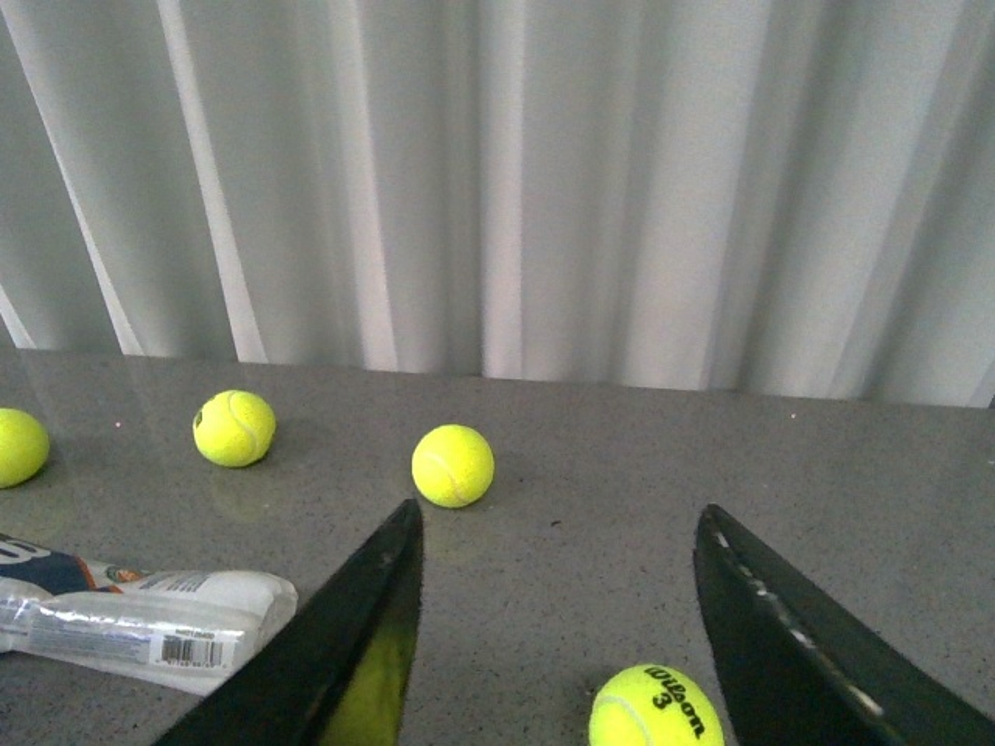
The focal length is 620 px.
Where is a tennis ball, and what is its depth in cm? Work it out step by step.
Pixel: (647, 706)
Endpoints: (594, 704), (711, 704)
Size in pixels = 711 − 594 = 117 px
Actual size ≈ 6.0 cm
Distance = focal length × actual size ÷ size in pixels = 620 × 6.0 ÷ 117 = 31.8 cm
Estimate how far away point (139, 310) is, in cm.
71.7
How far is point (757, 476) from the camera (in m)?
0.570
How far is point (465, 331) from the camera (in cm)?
73.8
